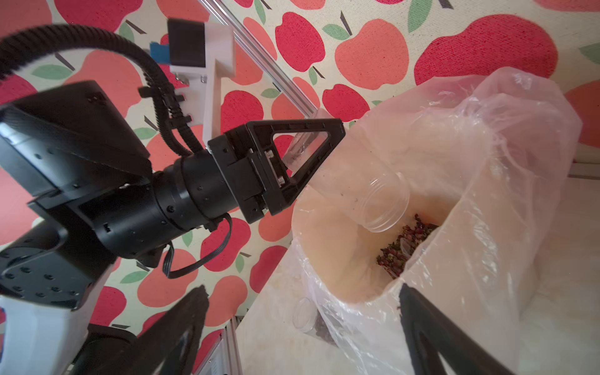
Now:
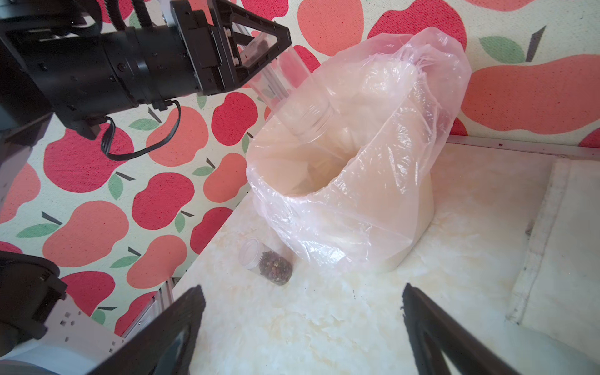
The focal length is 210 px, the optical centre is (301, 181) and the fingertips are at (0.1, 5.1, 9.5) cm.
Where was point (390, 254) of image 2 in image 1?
out of view
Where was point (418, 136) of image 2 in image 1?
[506, 233]
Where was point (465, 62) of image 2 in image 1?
[567, 110]
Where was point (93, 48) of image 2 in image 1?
[146, 195]
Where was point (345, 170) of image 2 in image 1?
[403, 277]
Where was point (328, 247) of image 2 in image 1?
[388, 365]
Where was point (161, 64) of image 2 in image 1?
[206, 196]
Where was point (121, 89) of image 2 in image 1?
[173, 227]
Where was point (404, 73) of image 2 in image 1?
[471, 131]
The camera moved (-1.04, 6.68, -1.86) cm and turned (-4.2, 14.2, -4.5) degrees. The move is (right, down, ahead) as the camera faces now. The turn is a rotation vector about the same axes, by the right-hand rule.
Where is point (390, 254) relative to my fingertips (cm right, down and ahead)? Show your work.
In image 1: out of view, so can't triangulate
Depth ~ 19.5 cm
Right of the camera ~ 8.2 cm
Down from the camera ~ 6.4 cm
Offset = (right, down, depth) - fingertips = (8.2, 6.4, 19.5) - (0.1, 5.1, 9.5) = (8.1, 1.3, 10.0) cm
Is that point where the fingertips would close? no
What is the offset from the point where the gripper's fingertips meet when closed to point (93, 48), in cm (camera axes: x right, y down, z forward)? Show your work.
In image 1: (146, 195)
Lens distortion: small, but non-square pixels can throw off triangulation
Depth ~ 13.8 cm
Right of the camera ~ -13.7 cm
Down from the camera ~ -8.1 cm
Offset = (right, down, depth) - fingertips = (-13.7, -8.1, 13.8) - (0.1, 5.1, 9.5) = (-13.8, -13.2, 4.3) cm
Is that point where the fingertips would close? no
